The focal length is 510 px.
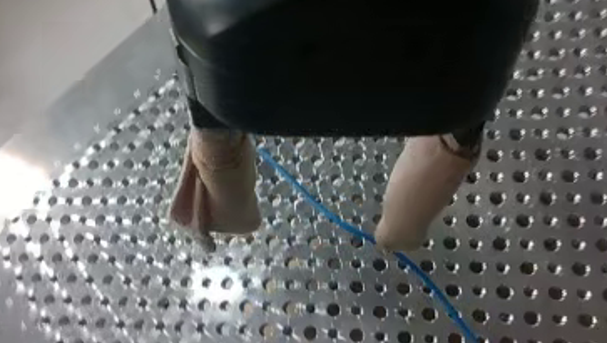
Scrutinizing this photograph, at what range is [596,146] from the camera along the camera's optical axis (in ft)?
1.032

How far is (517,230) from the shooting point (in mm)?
305

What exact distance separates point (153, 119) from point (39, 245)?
0.121 metres

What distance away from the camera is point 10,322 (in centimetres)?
34.3

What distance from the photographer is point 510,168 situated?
31.9cm

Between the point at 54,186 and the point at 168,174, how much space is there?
9.0 cm

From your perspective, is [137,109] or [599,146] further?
[137,109]

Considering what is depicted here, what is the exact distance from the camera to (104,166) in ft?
1.228

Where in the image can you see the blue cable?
(440, 295)

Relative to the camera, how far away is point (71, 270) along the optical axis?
349 millimetres

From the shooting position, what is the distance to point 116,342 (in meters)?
0.325

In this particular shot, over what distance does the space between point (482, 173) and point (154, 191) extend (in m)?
0.222

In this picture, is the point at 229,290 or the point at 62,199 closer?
the point at 229,290

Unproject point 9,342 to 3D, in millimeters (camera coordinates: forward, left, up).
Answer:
(338, 199, -115)

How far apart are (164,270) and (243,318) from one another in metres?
0.064

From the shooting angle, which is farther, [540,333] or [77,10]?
[77,10]

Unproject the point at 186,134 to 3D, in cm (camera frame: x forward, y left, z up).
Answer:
(37.2, 8.6, 2.7)

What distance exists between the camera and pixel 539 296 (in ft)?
0.954
